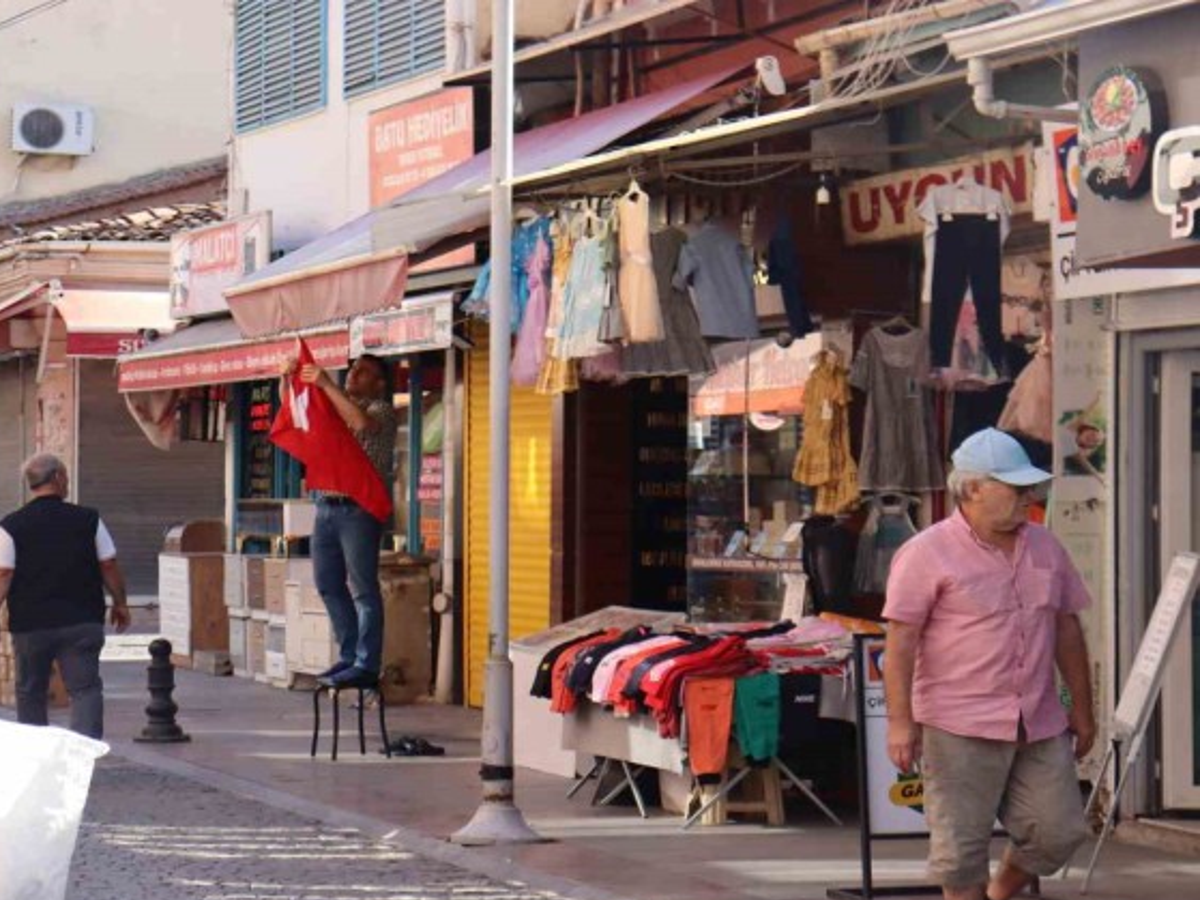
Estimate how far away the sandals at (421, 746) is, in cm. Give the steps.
Edge pixels: (390, 745), (445, 748)
Real size ≈ 32.6 cm
Size in pixels = sqrt((445 - 390)^2 + (748 - 745)^2) = 55 px
Focal length ≈ 2630 px
Depth = focal length * real size / size in pixels = 2630 * 32.6 / 55 = 1558.9 cm
